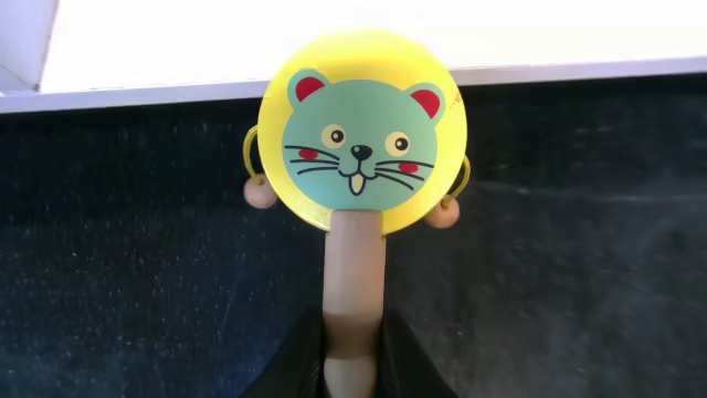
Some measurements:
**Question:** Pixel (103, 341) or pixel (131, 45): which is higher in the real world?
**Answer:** pixel (131, 45)

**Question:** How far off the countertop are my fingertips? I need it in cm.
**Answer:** 10.6 centimetres

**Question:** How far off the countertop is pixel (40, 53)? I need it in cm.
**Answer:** 9.0 centimetres

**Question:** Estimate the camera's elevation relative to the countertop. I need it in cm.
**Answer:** 21.0 centimetres

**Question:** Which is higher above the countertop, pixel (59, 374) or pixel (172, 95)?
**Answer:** pixel (172, 95)

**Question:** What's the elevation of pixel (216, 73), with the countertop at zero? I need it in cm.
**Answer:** 9.0 centimetres

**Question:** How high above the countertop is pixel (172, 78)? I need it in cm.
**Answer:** 9.0 centimetres

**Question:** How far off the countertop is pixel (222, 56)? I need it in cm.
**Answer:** 9.0 centimetres

